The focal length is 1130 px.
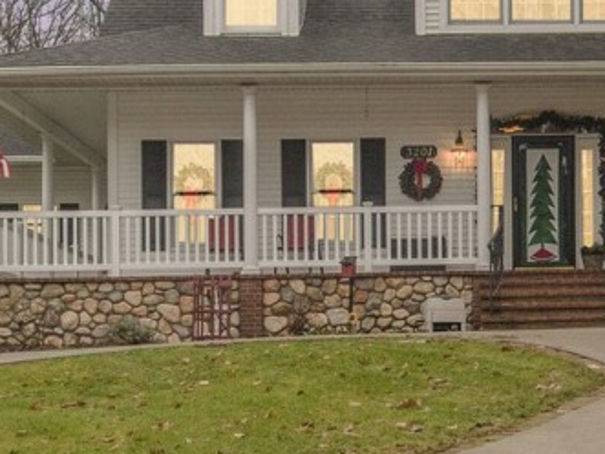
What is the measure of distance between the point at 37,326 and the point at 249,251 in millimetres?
3123

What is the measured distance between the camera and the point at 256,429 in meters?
8.42

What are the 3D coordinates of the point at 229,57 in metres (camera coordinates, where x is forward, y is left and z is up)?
(17.02, 1.03, 2.47)

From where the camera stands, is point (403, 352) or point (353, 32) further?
point (353, 32)

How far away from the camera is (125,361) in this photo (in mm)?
12736

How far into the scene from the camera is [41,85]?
16.9m

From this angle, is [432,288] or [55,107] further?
[55,107]

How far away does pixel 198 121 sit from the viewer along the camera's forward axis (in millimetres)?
18772

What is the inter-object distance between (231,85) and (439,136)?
3.55 meters

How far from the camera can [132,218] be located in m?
17.7

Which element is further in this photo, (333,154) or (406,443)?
(333,154)

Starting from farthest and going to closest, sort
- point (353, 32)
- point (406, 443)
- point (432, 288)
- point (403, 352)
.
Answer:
point (353, 32) → point (432, 288) → point (403, 352) → point (406, 443)

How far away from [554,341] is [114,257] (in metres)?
7.04

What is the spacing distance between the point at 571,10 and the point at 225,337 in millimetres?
7892

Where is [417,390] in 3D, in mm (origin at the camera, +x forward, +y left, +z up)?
(9763, -1002, -1430)

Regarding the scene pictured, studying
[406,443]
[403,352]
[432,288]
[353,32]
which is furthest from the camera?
[353,32]

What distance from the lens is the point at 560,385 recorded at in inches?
386

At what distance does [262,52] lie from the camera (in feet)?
57.1

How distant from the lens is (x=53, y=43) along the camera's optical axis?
37.3 meters

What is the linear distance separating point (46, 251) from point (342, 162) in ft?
15.9

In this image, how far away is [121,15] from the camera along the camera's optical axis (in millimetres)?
20242

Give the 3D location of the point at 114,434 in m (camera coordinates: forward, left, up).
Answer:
(8.63, 1.39, -1.55)

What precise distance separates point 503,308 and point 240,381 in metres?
5.75
